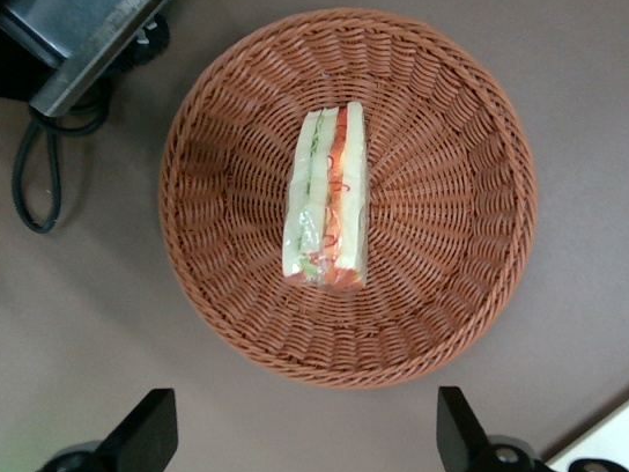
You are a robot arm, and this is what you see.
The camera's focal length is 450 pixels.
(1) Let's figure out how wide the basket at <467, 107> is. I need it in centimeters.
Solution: Around 29.0 centimeters.
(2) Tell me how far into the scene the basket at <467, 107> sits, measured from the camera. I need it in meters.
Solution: Around 0.338 meters.
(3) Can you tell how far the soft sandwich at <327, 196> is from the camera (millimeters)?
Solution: Around 297 millimeters.
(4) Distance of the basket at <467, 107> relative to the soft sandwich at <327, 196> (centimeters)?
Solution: Around 13.1 centimeters.
